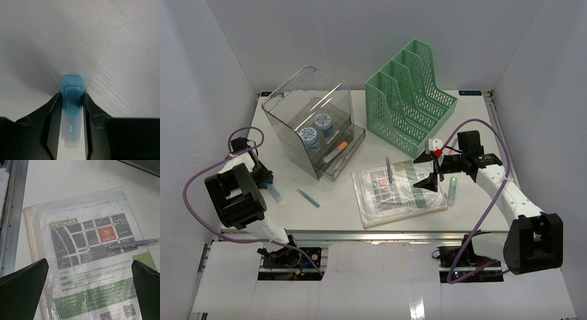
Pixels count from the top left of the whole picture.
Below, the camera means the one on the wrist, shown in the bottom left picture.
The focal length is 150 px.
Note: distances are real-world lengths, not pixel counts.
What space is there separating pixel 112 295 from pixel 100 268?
2.20 inches

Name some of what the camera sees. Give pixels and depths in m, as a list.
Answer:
- purple pen (137, 244): 0.303 m

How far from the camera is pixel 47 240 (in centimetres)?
32.6

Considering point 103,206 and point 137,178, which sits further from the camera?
point 137,178

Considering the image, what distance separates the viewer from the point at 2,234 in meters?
0.35

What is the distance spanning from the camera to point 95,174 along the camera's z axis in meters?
0.39

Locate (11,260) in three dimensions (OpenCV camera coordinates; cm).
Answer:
(-13.8, 4.2, 32.0)

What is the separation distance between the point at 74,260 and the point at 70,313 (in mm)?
99

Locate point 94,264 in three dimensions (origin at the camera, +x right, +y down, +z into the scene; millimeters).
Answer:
(29, 49, 300)

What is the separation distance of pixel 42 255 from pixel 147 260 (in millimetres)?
216

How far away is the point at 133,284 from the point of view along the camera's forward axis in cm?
28.1

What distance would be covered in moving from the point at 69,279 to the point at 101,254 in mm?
81

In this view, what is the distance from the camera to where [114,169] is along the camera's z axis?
1.303 feet

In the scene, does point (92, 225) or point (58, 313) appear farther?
point (92, 225)

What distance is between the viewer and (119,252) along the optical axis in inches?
12.12

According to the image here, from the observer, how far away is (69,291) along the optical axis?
28.2 centimetres

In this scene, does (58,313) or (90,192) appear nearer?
(58,313)

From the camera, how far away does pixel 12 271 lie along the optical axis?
0.31 metres
